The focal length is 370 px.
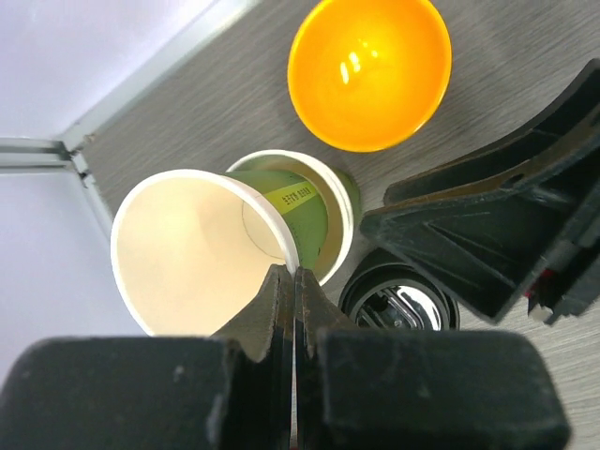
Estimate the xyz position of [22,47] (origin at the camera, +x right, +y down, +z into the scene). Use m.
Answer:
(-0.231, -0.149, 0.303)

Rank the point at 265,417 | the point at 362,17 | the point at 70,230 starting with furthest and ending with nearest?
the point at 70,230 > the point at 362,17 > the point at 265,417

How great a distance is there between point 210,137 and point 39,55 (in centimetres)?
15.9

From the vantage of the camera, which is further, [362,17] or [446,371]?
[362,17]

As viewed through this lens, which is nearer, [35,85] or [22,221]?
[35,85]

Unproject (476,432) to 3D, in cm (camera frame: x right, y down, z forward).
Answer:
(1.4, 1.7, 2.9)

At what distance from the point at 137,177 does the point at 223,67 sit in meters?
0.153

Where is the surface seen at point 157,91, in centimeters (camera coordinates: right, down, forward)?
(-14.6, -13.9, 37.4)

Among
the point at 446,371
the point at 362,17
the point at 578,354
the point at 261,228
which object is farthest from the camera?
the point at 578,354

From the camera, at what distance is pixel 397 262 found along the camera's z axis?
0.887 ft

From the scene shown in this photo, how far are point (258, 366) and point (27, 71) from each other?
407 mm

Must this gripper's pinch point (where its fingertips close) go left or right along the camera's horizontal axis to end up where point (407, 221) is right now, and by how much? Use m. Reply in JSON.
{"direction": "right", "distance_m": 0.055}

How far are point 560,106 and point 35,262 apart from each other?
1.565ft

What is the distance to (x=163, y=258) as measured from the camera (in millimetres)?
185

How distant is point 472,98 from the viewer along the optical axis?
0.284 m

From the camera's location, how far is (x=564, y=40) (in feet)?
0.849

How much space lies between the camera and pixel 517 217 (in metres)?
0.146

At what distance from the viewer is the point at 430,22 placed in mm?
238

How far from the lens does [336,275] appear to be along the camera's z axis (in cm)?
34.4

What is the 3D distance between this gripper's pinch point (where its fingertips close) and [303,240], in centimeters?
2.4

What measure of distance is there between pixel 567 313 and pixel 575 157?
71 millimetres

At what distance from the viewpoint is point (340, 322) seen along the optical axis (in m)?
0.088

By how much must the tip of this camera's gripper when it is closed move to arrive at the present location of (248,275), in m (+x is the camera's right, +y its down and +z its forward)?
(-0.027, 0.010, 0.065)

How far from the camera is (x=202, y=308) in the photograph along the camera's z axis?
192 millimetres

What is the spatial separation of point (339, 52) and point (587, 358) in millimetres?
309

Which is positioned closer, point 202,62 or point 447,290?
point 447,290

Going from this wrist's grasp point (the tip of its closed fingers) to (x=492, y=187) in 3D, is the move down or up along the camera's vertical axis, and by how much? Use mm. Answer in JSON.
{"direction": "up", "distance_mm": 34}
